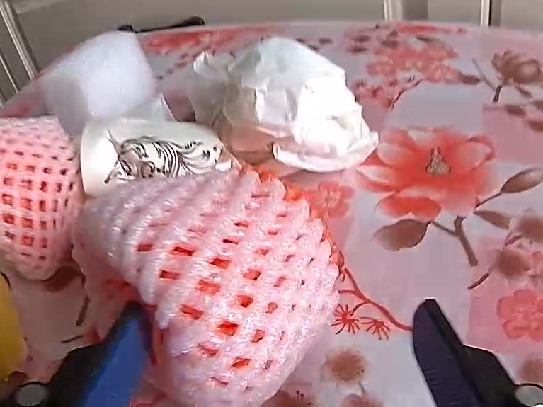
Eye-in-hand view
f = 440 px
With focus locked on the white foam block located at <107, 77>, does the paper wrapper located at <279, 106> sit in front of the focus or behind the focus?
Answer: in front of the focus
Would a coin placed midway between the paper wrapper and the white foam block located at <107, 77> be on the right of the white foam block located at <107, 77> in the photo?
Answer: yes
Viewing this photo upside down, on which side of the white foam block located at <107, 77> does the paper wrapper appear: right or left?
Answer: left
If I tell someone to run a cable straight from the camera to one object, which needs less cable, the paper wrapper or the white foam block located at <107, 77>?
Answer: the paper wrapper
